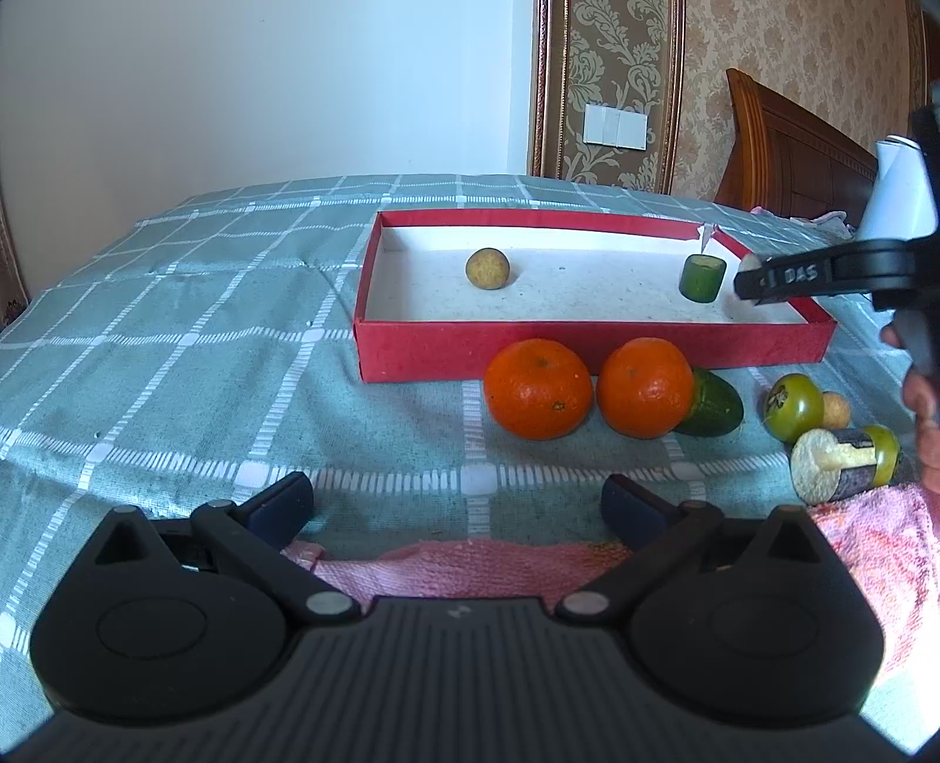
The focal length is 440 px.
Would the lens need a longer focus distance for the orange at <536, 385> than for the brown round fruit at <487, 266>?
Answer: No
In a camera frame with z pointing forward, is the z-offset from the orange at <536, 385> to the brown round fruit at <487, 266> negative or positive?
Answer: Positive
